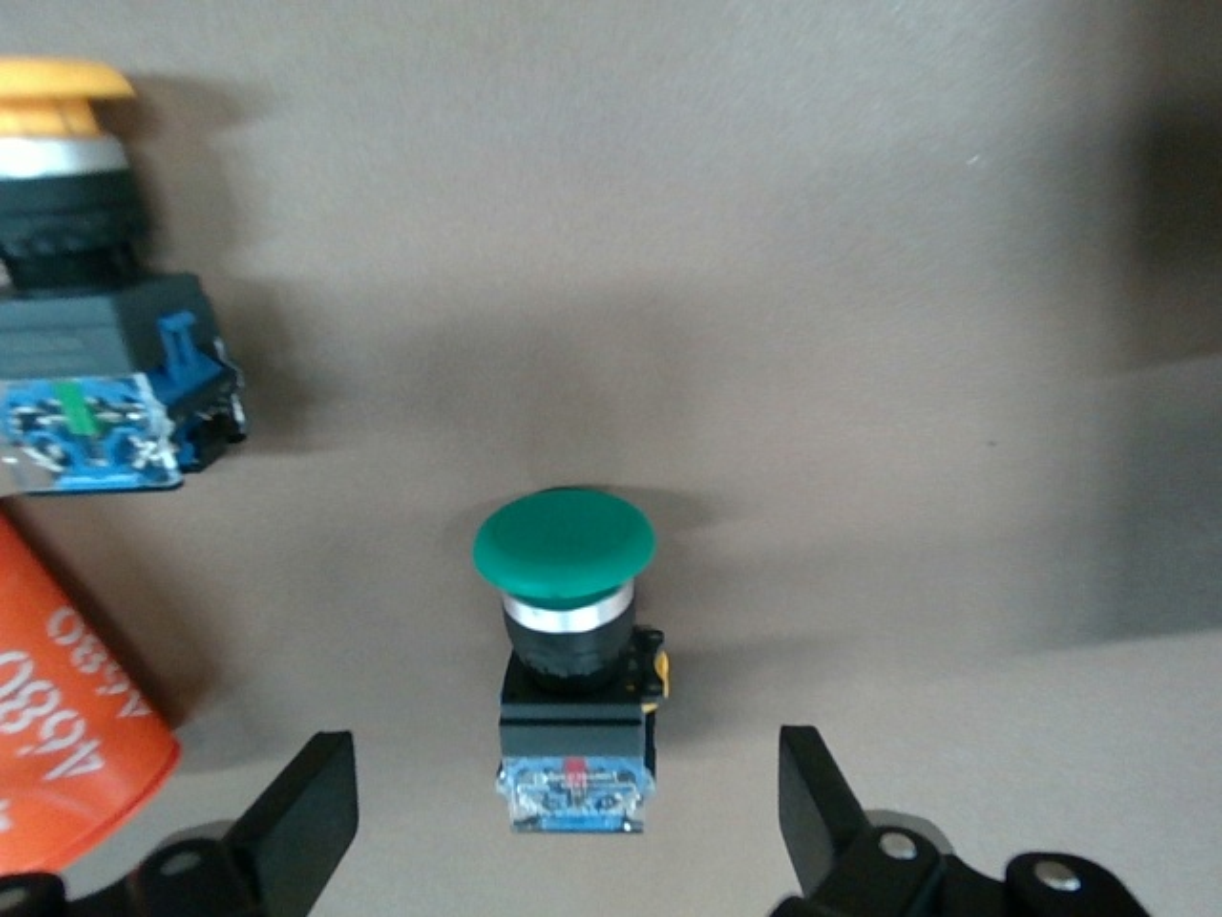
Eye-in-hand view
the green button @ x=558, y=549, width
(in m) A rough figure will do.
0.04
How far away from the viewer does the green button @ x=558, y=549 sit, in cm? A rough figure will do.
15
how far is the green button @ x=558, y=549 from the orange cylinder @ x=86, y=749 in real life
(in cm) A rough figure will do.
12
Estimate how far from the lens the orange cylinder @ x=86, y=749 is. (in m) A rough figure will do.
0.17
